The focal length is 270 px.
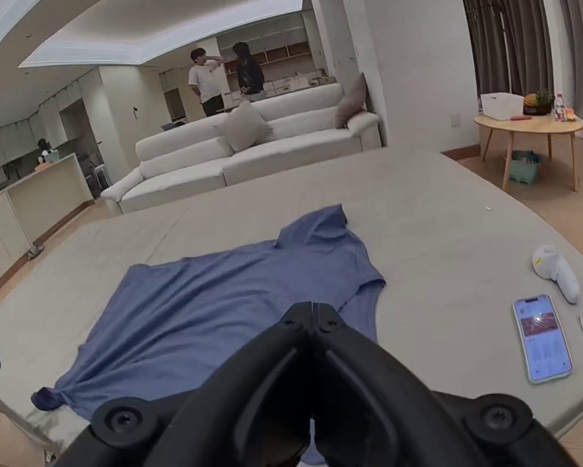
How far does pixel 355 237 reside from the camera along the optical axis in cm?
60.6

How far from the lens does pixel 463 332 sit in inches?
13.72

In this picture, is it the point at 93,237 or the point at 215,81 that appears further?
the point at 215,81

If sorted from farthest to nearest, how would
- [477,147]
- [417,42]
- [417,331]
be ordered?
[477,147], [417,42], [417,331]

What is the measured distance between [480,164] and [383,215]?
1.692 m

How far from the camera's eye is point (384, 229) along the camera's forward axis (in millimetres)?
625

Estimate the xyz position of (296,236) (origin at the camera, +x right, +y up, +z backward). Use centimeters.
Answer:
(1.1, -0.8, -65.9)

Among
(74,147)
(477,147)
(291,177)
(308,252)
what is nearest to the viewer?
(308,252)

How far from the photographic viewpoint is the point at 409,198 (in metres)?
0.704

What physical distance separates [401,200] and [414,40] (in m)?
1.511

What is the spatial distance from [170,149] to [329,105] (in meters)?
1.714

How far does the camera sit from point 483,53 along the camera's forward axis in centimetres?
239.5

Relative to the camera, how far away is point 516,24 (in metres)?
1.670

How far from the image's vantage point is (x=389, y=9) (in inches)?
51.57

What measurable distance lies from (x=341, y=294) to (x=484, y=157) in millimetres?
2011

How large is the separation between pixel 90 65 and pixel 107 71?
48.5 centimetres

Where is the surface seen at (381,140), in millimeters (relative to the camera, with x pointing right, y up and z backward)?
(704, 718, -1963)

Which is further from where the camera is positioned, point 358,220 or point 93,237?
point 93,237

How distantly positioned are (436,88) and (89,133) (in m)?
6.329

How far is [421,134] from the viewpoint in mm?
1781

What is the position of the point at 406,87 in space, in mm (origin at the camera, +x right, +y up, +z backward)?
(806, 1003, -1606)

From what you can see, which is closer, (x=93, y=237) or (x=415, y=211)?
(x=415, y=211)

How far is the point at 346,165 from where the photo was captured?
1068 millimetres
